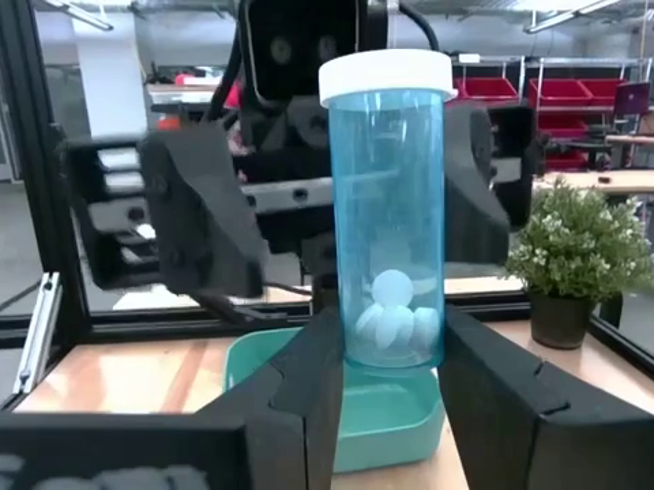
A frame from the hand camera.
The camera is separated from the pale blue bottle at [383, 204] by nine centimetres.
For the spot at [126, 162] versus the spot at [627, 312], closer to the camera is the spot at [126, 162].
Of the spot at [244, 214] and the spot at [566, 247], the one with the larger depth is the spot at [566, 247].
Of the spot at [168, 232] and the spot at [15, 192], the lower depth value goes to the spot at [168, 232].
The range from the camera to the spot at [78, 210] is sixteen centimetres.
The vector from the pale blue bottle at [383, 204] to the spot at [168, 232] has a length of nine centimetres.
